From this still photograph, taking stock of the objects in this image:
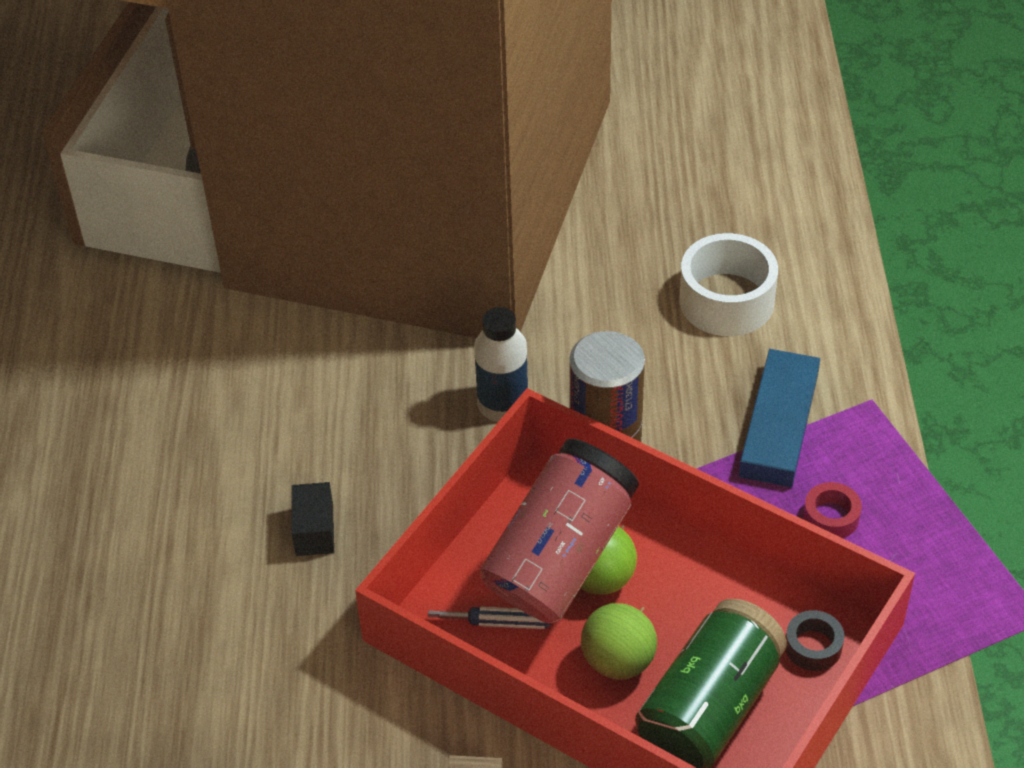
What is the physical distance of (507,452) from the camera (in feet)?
5.659

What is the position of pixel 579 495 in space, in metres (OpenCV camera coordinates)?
(0.055, 0.090, 1.556)

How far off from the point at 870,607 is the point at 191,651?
57.9 cm

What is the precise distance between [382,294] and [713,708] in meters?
0.566

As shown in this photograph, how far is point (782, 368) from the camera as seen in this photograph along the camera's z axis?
1794 millimetres

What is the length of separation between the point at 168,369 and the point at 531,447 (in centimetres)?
36.5

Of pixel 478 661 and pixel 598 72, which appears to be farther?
pixel 598 72

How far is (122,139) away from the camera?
1970mm

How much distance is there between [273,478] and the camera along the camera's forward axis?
1.757 m

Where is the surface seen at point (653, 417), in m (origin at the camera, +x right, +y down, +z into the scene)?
(0.132, 0.031, 1.793)

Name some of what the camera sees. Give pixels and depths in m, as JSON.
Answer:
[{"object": "block", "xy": [779, 418], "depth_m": 1.755}]

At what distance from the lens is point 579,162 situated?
1990 mm

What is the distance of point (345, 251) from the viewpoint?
5.991ft

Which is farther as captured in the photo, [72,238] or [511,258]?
[72,238]

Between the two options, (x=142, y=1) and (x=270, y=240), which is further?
(x=270, y=240)

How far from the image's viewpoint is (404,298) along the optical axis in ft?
6.077

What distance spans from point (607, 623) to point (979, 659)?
3.202 ft

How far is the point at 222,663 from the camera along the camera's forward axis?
1.627m
